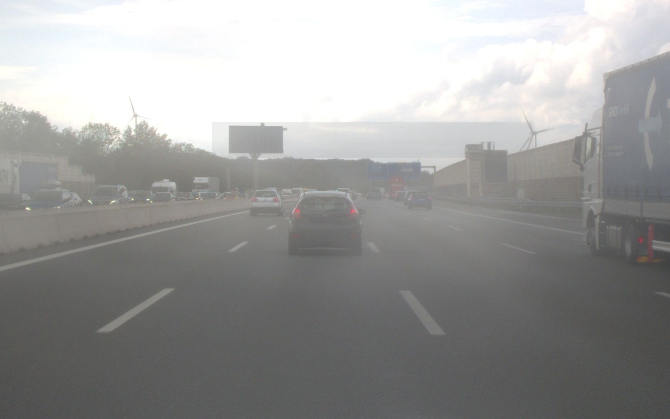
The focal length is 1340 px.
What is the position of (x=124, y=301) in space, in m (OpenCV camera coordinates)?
(-2.78, 1.21, 17.67)

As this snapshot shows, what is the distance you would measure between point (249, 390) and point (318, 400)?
80 centimetres

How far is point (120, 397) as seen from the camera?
9.55 meters

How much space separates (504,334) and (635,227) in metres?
14.6

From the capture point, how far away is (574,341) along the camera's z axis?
1324 centimetres

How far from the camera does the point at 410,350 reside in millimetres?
12524

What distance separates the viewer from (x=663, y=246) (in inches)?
1009

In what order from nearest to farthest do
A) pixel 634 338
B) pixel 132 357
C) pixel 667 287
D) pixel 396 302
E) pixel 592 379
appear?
pixel 592 379
pixel 132 357
pixel 634 338
pixel 396 302
pixel 667 287

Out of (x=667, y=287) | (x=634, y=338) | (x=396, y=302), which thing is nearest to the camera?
(x=634, y=338)

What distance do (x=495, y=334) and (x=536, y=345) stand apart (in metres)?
0.90

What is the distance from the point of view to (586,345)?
42.4 ft

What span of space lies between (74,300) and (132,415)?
9109 millimetres

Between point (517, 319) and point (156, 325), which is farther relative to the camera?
point (517, 319)

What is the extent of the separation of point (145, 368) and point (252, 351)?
55.4 inches

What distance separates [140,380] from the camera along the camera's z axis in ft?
34.4

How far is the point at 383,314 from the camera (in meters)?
16.0

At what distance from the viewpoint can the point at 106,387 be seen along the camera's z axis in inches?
399

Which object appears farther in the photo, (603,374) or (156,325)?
(156,325)

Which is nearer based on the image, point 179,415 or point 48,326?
point 179,415

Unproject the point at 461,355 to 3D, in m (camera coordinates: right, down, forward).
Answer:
(1.14, 1.31, 12.10)

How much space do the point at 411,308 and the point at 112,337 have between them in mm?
4622

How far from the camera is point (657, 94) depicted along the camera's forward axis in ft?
85.0

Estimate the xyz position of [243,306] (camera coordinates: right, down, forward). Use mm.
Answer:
(-1178, 1231, 17153)
